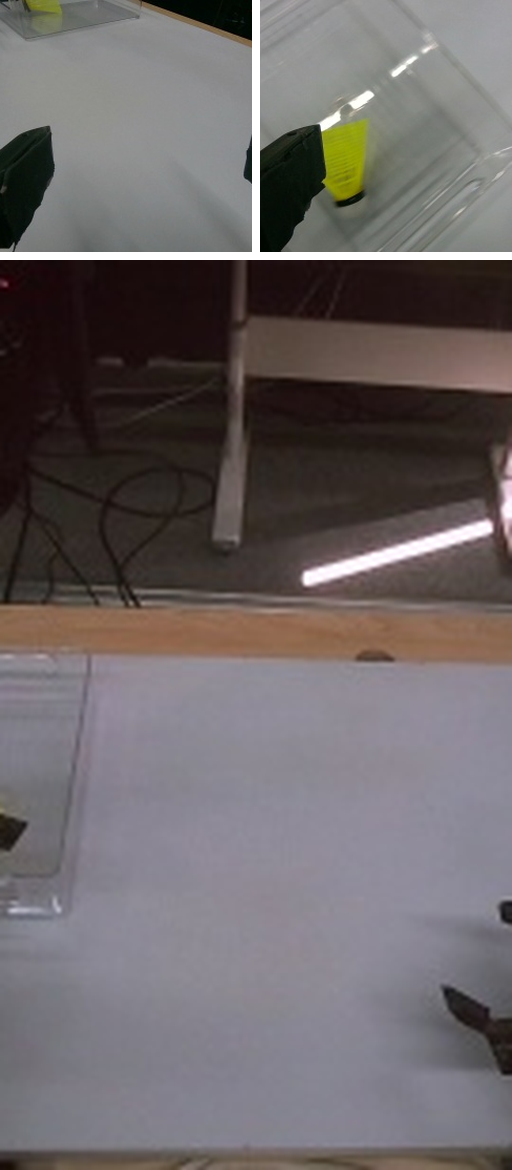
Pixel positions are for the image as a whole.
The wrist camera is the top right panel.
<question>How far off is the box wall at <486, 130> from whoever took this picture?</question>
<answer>21.7 cm</answer>
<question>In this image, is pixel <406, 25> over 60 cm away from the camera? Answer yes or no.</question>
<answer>no</answer>
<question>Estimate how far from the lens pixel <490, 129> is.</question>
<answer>21.7 cm</answer>
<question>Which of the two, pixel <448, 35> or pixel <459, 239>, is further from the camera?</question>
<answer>pixel <448, 35></answer>
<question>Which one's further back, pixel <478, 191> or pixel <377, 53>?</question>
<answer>pixel <377, 53></answer>
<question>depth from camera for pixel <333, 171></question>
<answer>20.1 cm</answer>
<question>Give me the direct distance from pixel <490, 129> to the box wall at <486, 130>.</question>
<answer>0.4 cm</answer>
